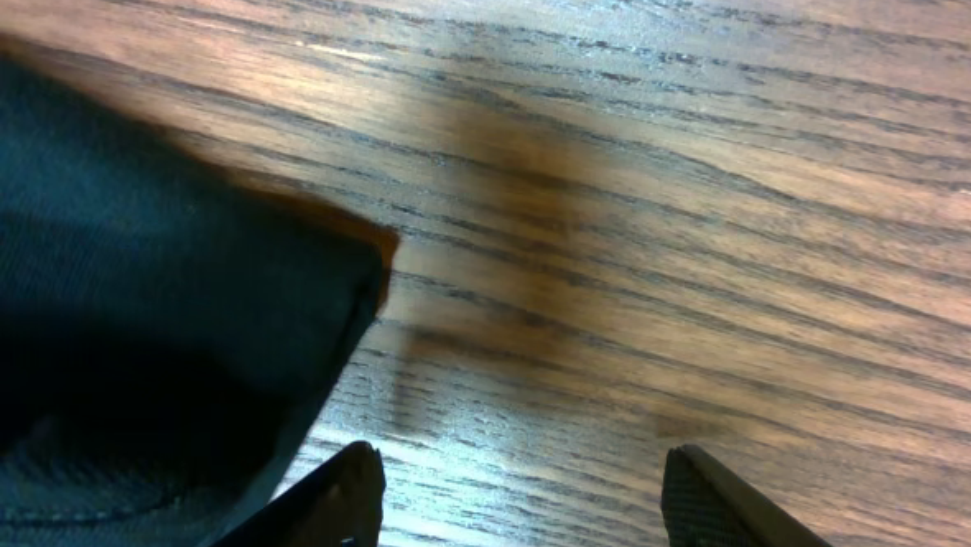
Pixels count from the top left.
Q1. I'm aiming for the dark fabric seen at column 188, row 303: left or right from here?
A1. left

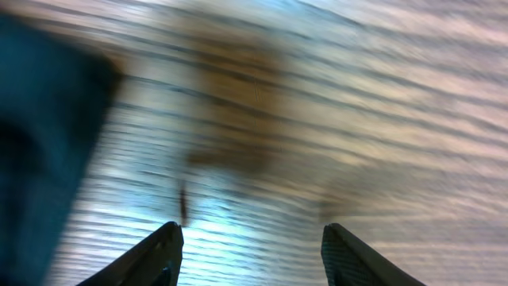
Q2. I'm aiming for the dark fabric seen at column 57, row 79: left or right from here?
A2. left

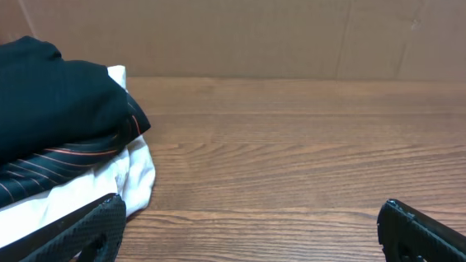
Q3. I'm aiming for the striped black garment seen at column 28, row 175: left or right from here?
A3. left

